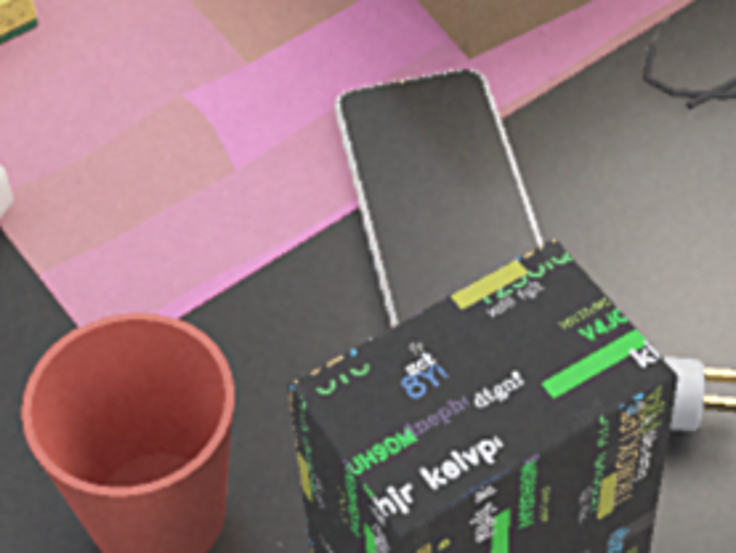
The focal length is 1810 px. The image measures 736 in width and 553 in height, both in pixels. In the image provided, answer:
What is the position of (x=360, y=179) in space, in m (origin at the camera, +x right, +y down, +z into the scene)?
(-0.004, -0.043, 0.809)

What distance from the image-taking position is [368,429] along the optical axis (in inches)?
21.38

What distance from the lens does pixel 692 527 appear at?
715 millimetres

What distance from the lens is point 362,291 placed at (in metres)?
0.785

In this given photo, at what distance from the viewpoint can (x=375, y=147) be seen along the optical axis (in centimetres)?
81.9

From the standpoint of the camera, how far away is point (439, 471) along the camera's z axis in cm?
53.4

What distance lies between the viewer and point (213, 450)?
64.6 centimetres

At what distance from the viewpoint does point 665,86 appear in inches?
33.10

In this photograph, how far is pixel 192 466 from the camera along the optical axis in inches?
25.26

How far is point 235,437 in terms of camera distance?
0.745m
